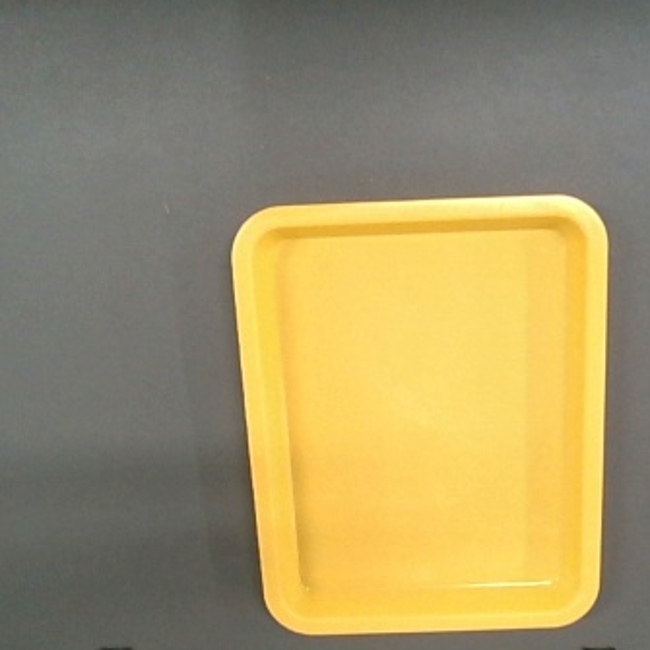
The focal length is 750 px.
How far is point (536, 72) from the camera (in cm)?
52.4
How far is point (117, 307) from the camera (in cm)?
57.1
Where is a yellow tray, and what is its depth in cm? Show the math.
Position in the image: (423, 338)
Endpoints: (418, 202), (432, 629)
Span in the image = sqrt((432 - 418)**2 + (629 - 202)**2) = 427 px
Actual span ~ 32.9 cm
Distance = focal length * actual span / span in the image = 750 * 32.9 / 427 = 57.8 cm
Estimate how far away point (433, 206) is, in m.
0.53
